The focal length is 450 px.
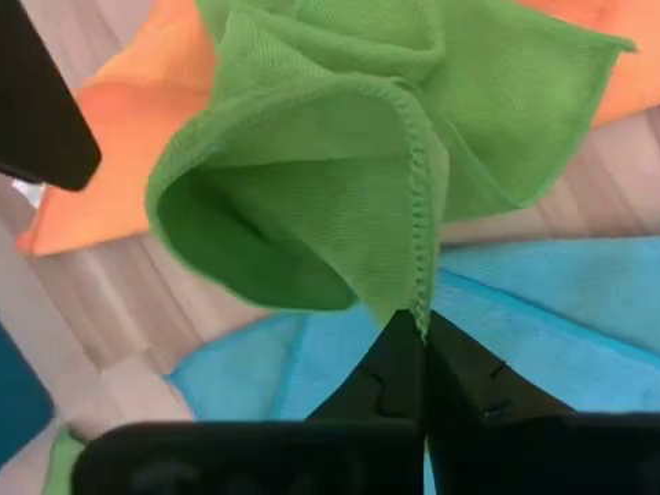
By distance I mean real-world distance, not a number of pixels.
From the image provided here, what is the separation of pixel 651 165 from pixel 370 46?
0.482 ft

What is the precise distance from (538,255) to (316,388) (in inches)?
5.65

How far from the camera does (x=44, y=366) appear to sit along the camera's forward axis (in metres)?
0.306

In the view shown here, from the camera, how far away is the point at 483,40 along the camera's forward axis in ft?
0.646

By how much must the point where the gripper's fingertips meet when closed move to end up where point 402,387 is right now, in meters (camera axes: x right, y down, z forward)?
(-0.010, 0.002, -0.041)

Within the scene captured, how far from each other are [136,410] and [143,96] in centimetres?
19.3

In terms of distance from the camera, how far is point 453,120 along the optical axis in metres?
0.210

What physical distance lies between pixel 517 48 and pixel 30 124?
0.185m

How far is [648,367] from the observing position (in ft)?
0.699

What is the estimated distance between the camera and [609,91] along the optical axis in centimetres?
18.7

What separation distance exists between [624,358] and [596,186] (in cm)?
9.0

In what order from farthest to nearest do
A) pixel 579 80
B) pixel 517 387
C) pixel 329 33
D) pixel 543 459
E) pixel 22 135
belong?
pixel 329 33
pixel 579 80
pixel 22 135
pixel 517 387
pixel 543 459

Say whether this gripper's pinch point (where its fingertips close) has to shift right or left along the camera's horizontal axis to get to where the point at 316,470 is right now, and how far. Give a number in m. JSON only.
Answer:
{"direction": "left", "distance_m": 0.022}

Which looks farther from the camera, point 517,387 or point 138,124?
point 138,124

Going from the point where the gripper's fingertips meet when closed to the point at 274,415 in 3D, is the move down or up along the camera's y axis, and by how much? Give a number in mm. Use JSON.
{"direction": "down", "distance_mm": 82}

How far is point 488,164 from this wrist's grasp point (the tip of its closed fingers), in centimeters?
13.5

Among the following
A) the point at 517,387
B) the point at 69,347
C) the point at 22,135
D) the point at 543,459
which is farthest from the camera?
the point at 69,347

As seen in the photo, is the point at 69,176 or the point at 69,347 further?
the point at 69,347

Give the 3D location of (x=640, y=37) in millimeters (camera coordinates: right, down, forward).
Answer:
(134, -91, 181)

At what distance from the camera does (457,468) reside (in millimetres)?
70

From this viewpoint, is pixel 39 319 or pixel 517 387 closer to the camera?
pixel 517 387

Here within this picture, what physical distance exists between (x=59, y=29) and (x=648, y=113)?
0.310 m

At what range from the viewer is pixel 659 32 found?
17.8 centimetres

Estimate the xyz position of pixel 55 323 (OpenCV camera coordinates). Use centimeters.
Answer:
(-17.3, 4.8, 29.8)

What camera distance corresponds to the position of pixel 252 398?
0.899ft

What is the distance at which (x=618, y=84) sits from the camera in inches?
7.33

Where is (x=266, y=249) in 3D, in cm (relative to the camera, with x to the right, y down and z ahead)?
(-2.8, 0.1, 20.4)
